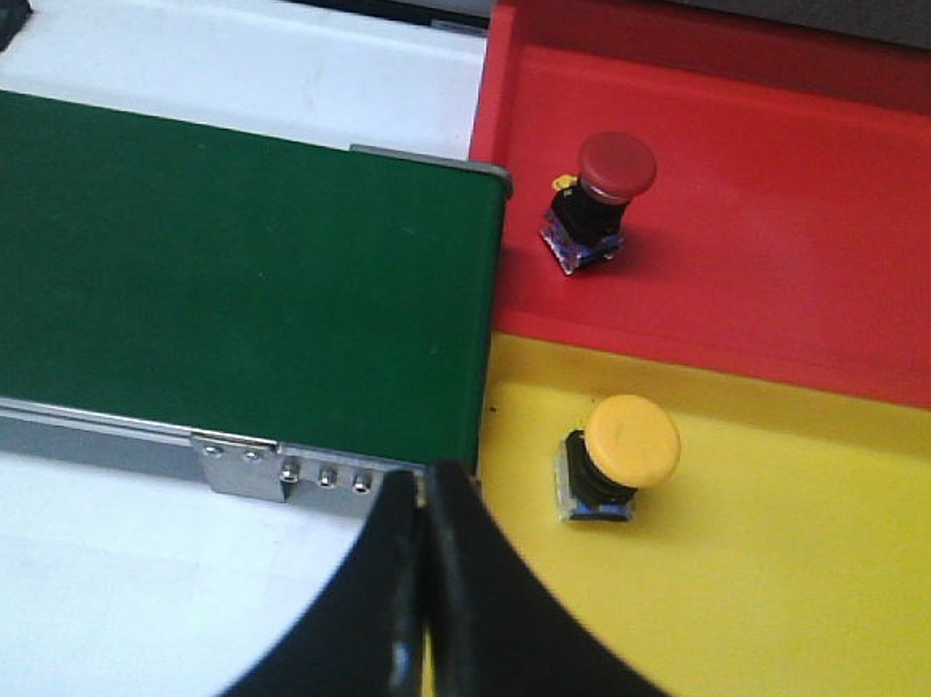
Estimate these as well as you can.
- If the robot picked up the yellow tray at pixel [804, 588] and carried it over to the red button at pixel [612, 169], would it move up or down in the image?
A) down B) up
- B) up
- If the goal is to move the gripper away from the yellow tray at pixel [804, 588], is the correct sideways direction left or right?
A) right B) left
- B) left
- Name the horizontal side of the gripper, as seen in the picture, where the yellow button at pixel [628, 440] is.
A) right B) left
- A) right
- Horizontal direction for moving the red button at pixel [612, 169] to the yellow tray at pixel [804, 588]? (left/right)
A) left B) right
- B) right
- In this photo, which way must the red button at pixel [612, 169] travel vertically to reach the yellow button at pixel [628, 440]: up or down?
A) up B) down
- B) down
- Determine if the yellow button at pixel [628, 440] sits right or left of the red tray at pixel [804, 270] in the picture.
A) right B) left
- B) left
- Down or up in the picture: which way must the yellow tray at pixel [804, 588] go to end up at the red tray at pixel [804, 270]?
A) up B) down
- A) up
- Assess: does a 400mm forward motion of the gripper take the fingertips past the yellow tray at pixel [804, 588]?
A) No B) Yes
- B) Yes
